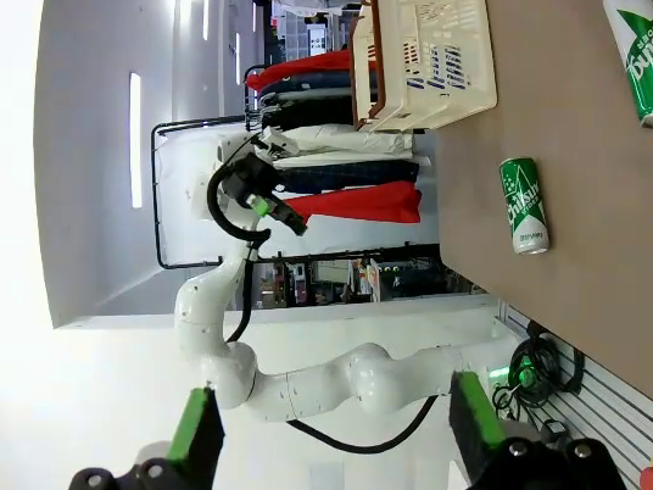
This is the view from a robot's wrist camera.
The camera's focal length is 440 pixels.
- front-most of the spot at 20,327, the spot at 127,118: the spot at 20,327
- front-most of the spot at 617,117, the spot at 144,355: the spot at 617,117
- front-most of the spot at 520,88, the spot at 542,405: the spot at 520,88
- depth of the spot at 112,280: 9.2 ft
